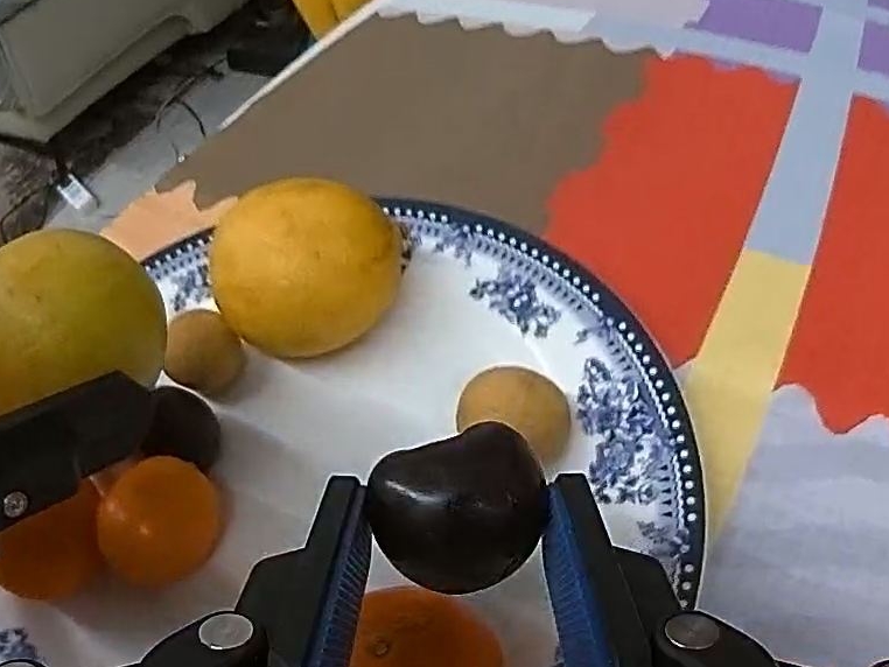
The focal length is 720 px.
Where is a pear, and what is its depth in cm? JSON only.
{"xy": [56, 322], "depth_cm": 12.2}
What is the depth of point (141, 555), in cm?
15.4
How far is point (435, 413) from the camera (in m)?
0.194
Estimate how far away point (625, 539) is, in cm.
15.6
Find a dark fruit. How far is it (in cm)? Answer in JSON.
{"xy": [182, 427], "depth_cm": 18.2}
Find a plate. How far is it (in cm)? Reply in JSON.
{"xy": [660, 421], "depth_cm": 17.2}
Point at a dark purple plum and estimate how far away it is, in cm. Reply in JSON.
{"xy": [456, 520], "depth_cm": 10.3}
